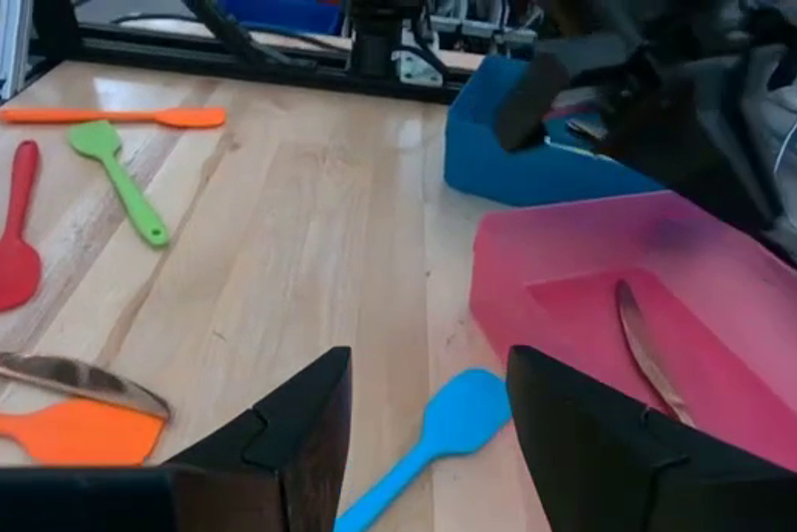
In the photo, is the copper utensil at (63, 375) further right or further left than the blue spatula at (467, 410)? left
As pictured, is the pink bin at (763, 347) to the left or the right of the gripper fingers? right
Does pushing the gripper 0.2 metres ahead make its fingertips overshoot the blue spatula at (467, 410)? yes
